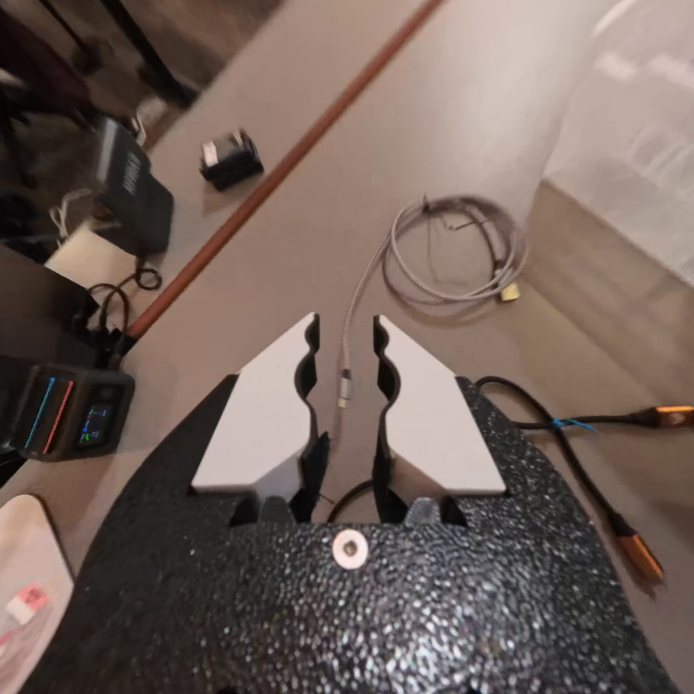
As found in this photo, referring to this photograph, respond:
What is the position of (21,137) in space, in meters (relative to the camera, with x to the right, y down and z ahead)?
(-1.772, -1.137, 1.583)

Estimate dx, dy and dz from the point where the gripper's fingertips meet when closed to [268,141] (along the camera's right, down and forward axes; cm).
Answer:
(-8.6, -21.0, 16.7)

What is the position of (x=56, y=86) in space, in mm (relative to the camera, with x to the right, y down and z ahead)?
(-1223, -1098, 1226)

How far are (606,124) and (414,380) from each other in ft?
0.729

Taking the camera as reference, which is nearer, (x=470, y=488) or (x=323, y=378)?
(x=470, y=488)

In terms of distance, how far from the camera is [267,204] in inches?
11.86

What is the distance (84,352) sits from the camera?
0.977 feet

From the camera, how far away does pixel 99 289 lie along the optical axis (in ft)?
1.055

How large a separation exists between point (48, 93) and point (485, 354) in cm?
201.8

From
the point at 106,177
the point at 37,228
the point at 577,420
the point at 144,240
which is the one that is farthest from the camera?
the point at 37,228

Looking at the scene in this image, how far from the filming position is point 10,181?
1527mm

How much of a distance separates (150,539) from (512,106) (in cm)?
38.6

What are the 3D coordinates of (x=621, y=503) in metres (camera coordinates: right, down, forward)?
(0.179, 0.102, 0.190)

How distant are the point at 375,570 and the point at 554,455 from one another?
21.4cm

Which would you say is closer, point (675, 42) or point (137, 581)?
point (137, 581)

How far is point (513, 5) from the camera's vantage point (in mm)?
293

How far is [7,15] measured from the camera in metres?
1.056

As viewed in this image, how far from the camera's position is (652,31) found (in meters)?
0.183

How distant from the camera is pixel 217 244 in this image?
0.304 meters

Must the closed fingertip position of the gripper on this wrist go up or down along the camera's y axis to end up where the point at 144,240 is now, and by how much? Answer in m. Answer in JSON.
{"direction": "up", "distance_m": 0.092}

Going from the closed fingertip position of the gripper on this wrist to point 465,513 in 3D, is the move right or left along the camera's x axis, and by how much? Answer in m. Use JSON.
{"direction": "right", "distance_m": 0.024}

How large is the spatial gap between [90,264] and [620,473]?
52.5cm

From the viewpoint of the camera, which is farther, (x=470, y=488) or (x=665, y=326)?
(x=665, y=326)

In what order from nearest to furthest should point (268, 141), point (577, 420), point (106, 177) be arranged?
point (577, 420) → point (106, 177) → point (268, 141)

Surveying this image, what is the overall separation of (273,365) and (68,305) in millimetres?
355

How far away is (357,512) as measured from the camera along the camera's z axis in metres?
0.220

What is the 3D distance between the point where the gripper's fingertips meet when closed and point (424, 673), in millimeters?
128
